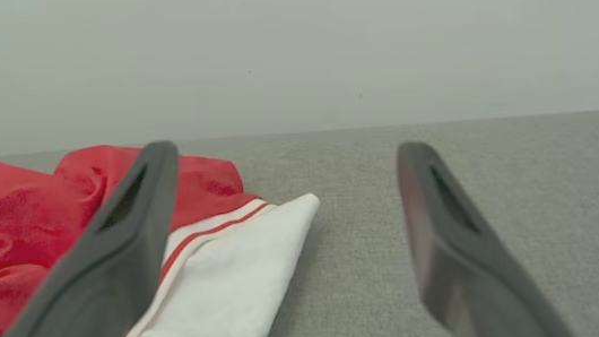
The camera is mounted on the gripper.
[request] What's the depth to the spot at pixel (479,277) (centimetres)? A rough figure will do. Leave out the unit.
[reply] 8
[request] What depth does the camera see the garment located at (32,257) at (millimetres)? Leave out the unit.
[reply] 279
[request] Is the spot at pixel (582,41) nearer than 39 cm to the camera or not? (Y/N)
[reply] N.
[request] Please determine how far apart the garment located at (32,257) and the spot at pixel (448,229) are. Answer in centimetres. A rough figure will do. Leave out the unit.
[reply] 25
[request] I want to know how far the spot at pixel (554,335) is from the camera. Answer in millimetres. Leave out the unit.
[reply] 71
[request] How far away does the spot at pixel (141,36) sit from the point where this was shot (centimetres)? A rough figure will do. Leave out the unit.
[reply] 65
